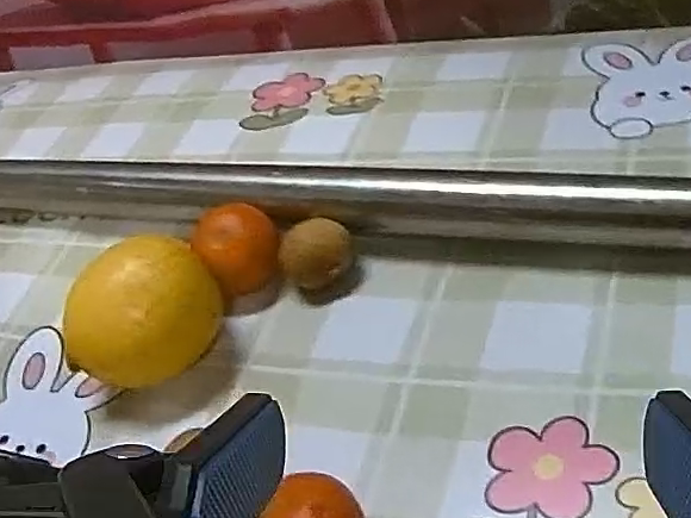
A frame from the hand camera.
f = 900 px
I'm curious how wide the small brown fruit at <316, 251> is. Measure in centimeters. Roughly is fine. 3
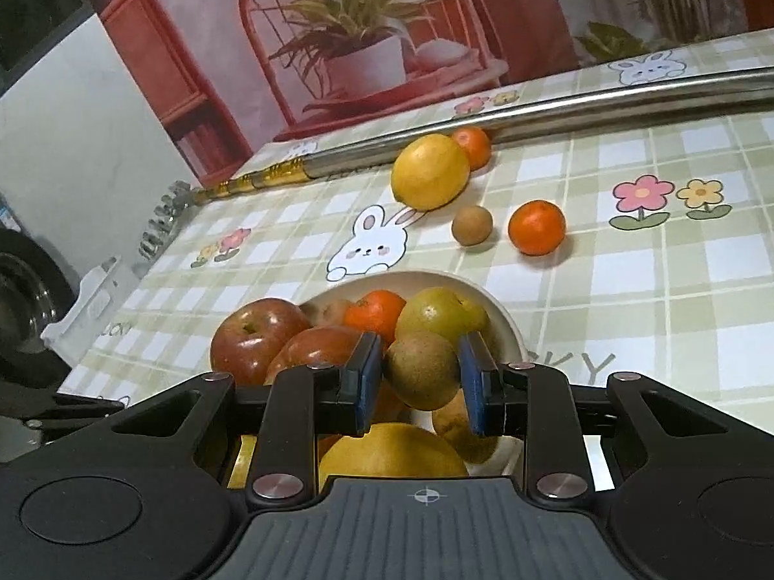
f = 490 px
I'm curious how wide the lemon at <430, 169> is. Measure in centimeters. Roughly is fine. 6
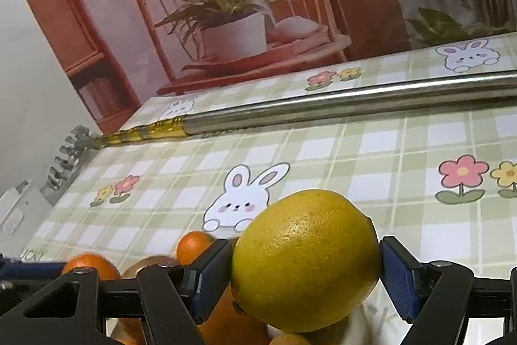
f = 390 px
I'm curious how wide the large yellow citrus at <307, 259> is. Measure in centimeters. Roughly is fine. 5
